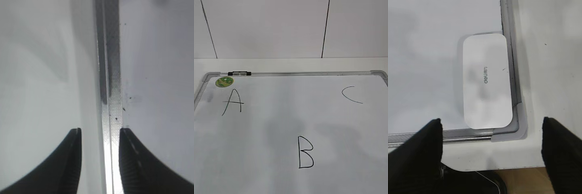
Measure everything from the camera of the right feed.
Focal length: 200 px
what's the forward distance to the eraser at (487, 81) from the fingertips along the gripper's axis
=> 133mm in the pointing direction.
